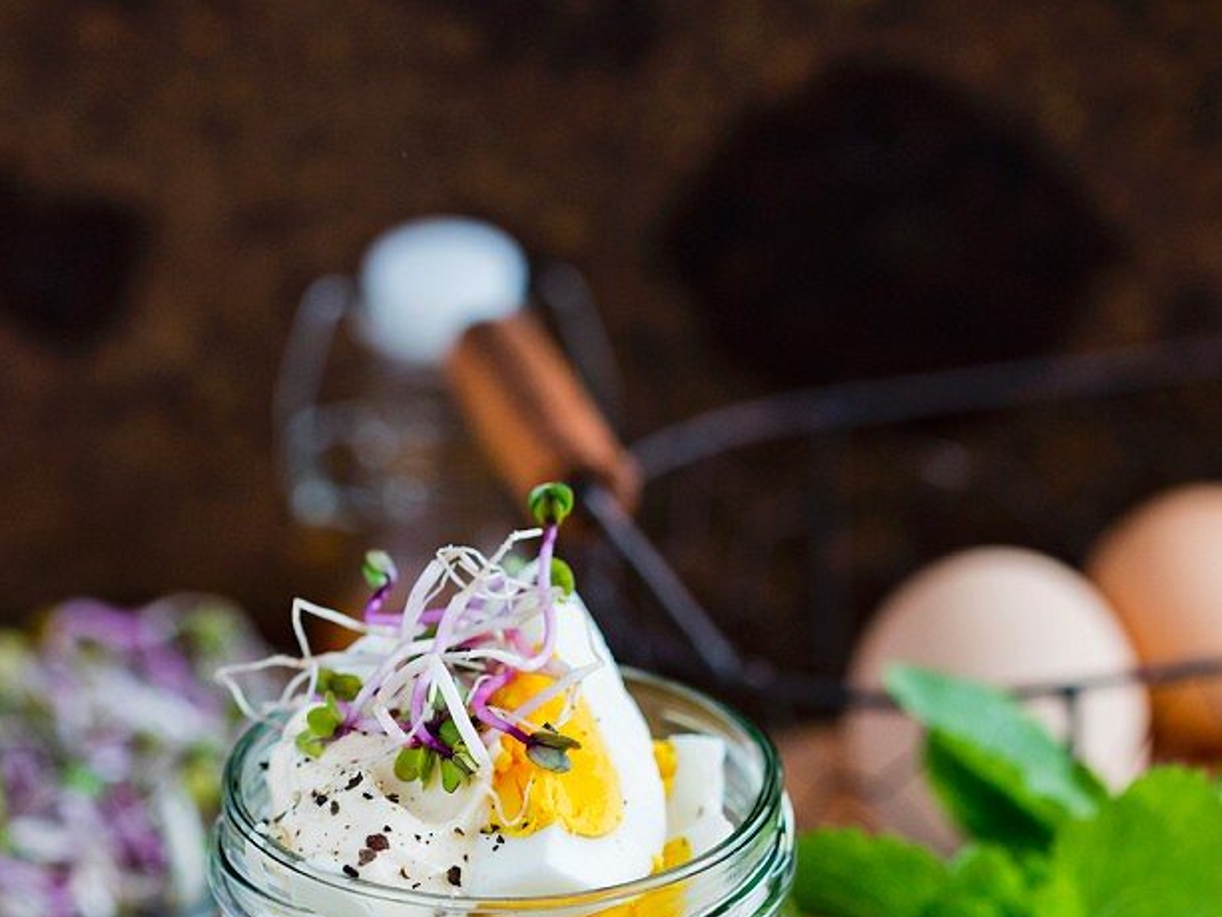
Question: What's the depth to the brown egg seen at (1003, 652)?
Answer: 63.5 cm.

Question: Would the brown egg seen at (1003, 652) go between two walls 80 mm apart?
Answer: yes

